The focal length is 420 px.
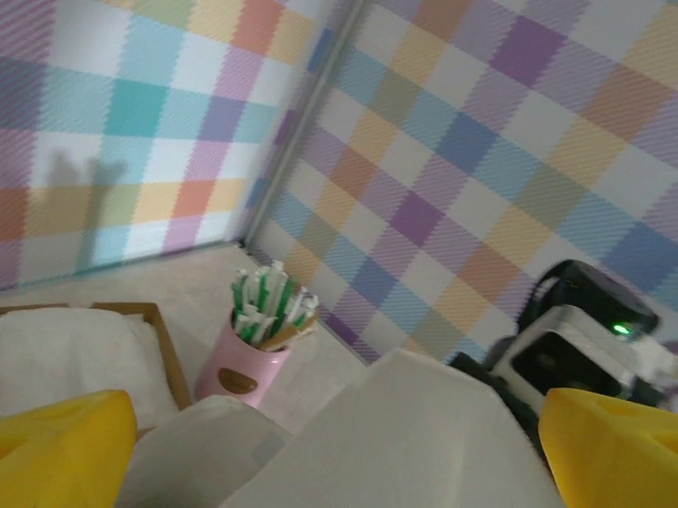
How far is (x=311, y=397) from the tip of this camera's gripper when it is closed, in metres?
0.685

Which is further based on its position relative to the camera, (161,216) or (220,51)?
(161,216)

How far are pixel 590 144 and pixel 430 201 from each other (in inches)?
11.33

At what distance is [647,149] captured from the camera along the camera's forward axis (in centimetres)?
64.9

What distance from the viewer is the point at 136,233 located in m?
0.787

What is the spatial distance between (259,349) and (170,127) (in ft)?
1.340

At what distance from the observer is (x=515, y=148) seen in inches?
29.23

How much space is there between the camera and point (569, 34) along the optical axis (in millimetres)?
674

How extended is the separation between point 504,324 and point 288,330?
0.472 meters

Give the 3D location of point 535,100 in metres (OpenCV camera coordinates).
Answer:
(0.350, -0.269, 0.713)

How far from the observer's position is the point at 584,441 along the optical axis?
7.8 cm

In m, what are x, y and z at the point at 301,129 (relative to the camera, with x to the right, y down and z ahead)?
(-0.071, -0.282, 0.932)

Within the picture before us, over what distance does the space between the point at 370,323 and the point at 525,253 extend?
1.213 feet

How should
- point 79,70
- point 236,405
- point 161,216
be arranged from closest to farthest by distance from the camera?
point 236,405
point 79,70
point 161,216

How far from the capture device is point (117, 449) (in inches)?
3.40

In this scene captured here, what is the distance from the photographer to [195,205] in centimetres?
87.0

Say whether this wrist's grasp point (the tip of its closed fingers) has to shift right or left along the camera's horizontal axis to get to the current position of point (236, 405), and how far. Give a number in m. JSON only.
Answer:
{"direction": "left", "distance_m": 0.080}

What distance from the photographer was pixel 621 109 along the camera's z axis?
65.6cm

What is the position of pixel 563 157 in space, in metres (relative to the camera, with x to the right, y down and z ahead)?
(0.394, -0.169, 0.707)

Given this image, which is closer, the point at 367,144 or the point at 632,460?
the point at 632,460

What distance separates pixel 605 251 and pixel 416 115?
16.49 inches

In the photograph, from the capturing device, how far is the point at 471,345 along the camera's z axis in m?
0.843

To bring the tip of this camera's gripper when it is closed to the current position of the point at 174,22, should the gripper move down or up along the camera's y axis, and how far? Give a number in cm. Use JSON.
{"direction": "up", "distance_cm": 36.6}

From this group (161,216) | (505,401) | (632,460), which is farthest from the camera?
(161,216)

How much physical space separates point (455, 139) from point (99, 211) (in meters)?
0.649

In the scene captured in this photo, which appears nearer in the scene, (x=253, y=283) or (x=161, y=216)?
(x=253, y=283)

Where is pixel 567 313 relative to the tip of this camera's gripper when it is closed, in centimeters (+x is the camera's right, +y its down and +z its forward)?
(11.2, -0.7, 10.6)
